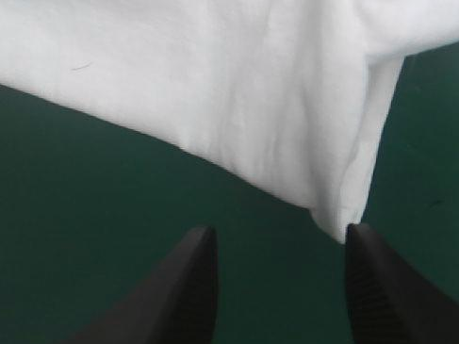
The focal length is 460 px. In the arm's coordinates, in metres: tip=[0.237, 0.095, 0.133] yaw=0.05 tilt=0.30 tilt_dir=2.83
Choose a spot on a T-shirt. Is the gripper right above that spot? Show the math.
T-shirt: at (206, 26)
Going straight down, the gripper lands at: (305, 206)
Error right in the picture ~ -0.040 m
Error up in the picture ~ 0.057 m
Picture right, in the arm's axes = (cos(yaw), sin(yaw)) = (cos(0.05), sin(0.05)) = (0.999, 0.050)
Picture up, in the arm's axes = (-sin(yaw), cos(yaw)) = (-0.050, 0.999)
Move = error right * picture right + error up * picture up = -0.040 * (0.999, 0.050) + 0.057 * (-0.050, 0.999) = (-0.043, 0.055) m
New position = tip + move = (0.237, 0.095) + (-0.043, 0.055) = (0.194, 0.150) m
Length of the move = sqrt((-0.043)**2 + 0.055**2) = 0.070 m
Lined up (within 0.02 m)? 0.070 >= 0.02, so no
